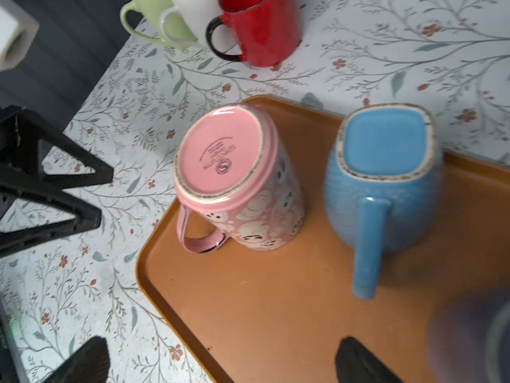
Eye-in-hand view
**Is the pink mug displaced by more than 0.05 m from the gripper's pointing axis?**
nope

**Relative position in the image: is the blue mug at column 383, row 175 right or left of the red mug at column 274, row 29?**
right

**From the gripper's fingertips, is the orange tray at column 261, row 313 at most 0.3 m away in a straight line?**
yep

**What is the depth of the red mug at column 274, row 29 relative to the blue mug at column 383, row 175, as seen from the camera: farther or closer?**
farther

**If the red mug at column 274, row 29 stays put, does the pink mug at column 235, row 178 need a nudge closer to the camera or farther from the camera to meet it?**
farther

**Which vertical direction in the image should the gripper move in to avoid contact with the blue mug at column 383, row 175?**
down

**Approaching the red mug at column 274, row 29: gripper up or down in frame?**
up

